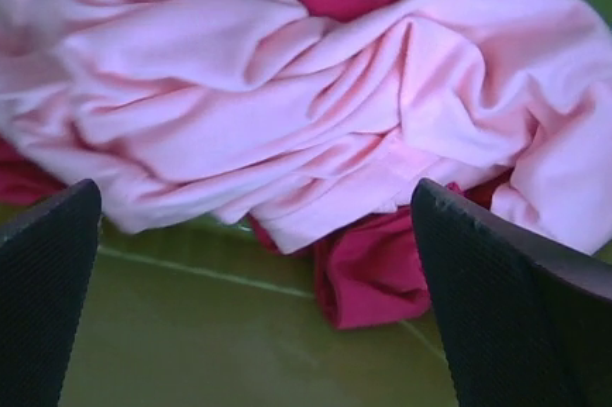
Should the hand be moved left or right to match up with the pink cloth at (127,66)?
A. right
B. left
B

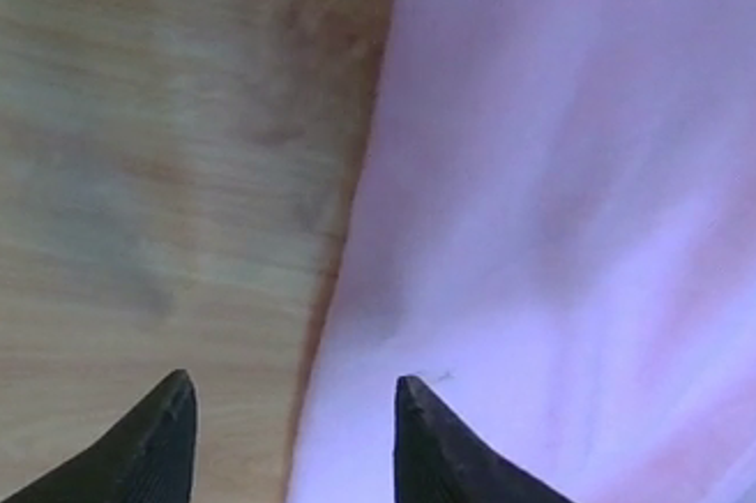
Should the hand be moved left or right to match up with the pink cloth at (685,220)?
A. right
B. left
A

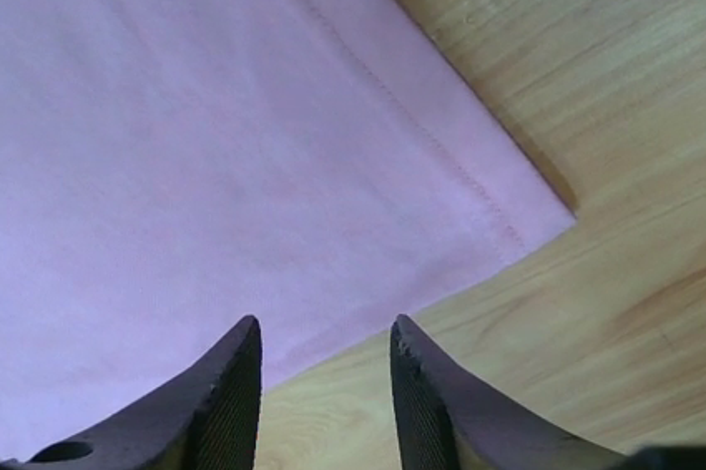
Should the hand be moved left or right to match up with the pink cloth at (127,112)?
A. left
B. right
A

